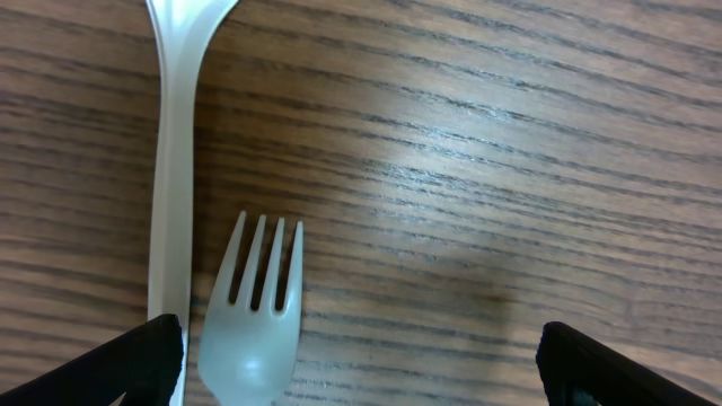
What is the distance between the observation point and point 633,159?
0.105m

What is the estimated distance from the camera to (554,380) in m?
0.088

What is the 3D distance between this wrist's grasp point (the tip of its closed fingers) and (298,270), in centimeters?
2.4

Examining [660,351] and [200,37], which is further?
[660,351]

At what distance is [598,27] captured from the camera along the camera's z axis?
0.099m

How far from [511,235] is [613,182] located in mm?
33

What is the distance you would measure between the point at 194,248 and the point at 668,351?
0.491 ft

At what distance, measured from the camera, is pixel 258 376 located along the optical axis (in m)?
0.103

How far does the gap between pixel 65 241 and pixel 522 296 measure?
0.435ft

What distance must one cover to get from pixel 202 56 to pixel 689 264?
15.4 cm

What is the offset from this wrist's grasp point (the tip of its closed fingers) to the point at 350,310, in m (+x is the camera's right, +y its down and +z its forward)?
(-0.003, -0.002, 0.013)

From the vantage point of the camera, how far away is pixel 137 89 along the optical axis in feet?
0.313

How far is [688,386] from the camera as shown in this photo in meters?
0.118

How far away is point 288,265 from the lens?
10.4cm

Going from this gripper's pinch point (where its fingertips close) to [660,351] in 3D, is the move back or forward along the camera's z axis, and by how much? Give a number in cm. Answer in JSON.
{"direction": "forward", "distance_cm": 2.1}

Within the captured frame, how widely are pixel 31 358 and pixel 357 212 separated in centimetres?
10.4

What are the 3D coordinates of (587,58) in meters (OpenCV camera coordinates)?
(0.062, -0.040, 0.100)

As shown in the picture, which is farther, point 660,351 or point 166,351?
point 660,351

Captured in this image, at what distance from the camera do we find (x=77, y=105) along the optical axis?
9.5cm

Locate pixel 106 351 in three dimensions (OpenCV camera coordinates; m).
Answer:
(-0.050, 0.029, 0.071)

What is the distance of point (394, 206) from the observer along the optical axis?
0.104 meters

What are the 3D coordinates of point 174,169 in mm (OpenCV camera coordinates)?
(-51, -9, 99)

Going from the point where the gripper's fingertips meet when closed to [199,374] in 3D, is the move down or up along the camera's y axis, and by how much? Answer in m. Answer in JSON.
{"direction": "down", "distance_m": 0.018}

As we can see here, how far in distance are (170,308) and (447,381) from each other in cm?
8.6
